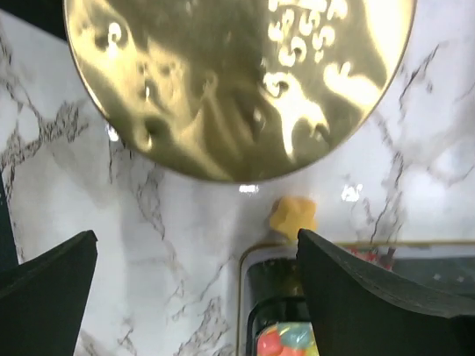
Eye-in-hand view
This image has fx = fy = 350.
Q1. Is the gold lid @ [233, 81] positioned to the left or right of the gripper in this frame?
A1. It's right for the gold lid @ [233, 81].

